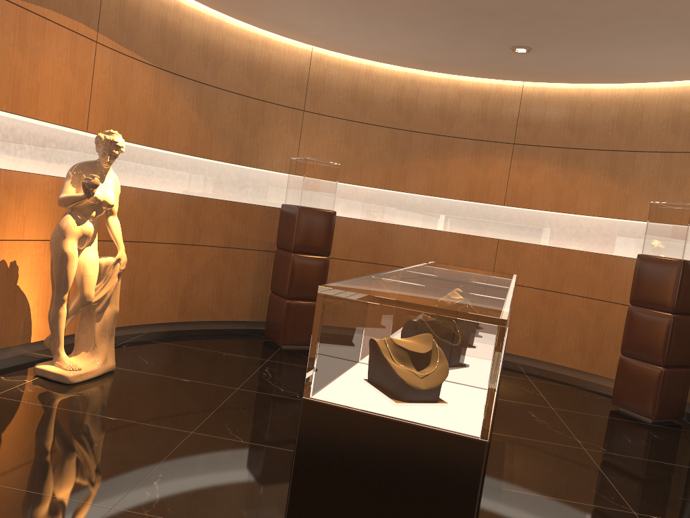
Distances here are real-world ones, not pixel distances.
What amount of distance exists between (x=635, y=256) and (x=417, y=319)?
5451 millimetres

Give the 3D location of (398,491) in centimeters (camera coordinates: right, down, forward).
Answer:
(17, 73, 188)

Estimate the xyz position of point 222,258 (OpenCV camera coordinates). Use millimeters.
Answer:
(-1353, -4, 6609)

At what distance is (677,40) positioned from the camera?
16.5ft

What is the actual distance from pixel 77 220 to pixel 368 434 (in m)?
3.19

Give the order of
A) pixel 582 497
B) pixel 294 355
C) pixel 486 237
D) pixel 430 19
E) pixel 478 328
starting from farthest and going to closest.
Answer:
1. pixel 486 237
2. pixel 294 355
3. pixel 430 19
4. pixel 582 497
5. pixel 478 328

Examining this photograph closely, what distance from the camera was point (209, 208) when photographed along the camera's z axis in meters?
6.41

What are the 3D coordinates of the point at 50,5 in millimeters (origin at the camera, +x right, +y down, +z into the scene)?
(-2200, -1889, 4460)

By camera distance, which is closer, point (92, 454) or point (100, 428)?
point (92, 454)

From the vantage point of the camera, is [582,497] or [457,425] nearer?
[457,425]

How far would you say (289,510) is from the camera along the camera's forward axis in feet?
6.52

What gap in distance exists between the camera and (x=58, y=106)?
15.4 ft

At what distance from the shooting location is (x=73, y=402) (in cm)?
393

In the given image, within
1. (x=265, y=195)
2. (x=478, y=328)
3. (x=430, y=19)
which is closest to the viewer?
(x=478, y=328)

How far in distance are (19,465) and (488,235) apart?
5.60 m

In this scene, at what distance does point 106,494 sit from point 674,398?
4897 millimetres

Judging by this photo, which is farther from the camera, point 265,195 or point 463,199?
point 463,199

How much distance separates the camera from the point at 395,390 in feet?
6.16

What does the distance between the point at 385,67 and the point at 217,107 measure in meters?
2.15

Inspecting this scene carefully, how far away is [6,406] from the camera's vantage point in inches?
146

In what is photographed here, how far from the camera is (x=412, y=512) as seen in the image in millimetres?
1867

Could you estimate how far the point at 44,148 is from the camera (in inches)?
182

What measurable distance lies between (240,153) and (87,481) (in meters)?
4.27
